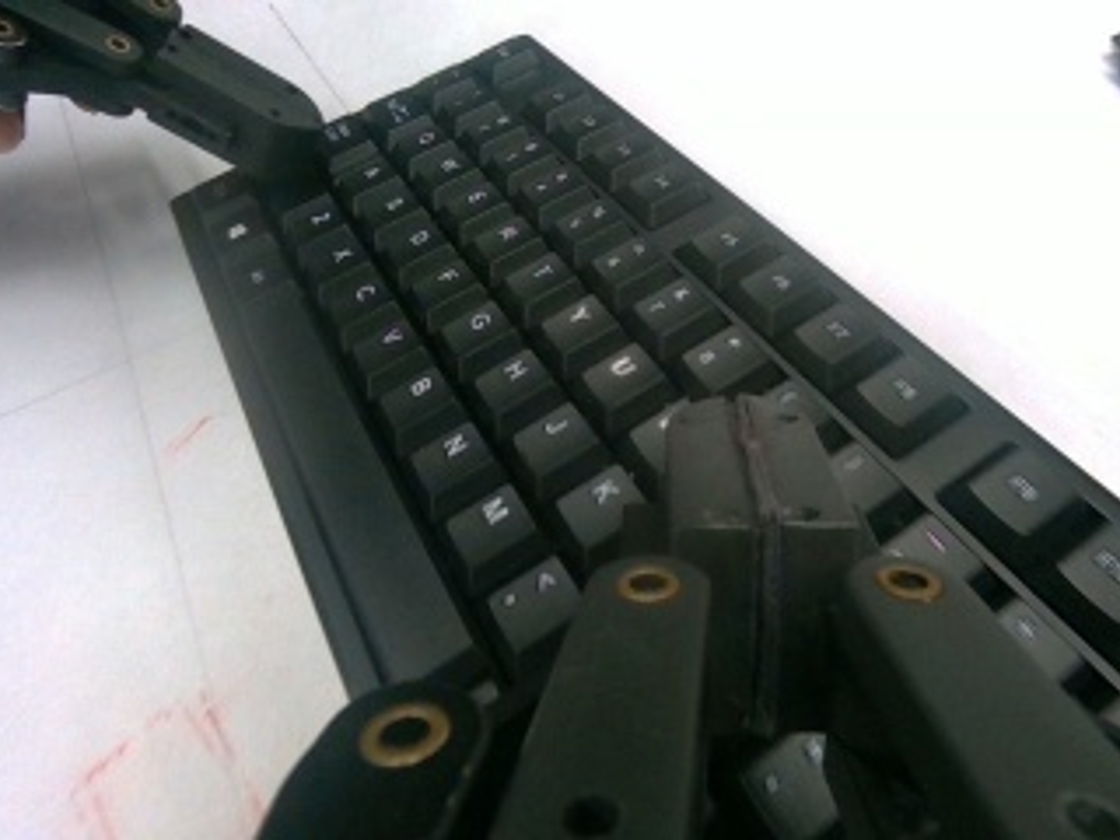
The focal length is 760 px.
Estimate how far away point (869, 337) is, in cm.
15.4
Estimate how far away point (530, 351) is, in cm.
16.5
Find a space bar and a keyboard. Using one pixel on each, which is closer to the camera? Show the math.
Space bar: pixel (414, 631), depth: about 13.1 cm
Keyboard: pixel (519, 285), depth: about 17.7 cm
Compare the depths: 13.1 < 17.7
Closer to the camera: space bar
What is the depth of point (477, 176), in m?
0.207
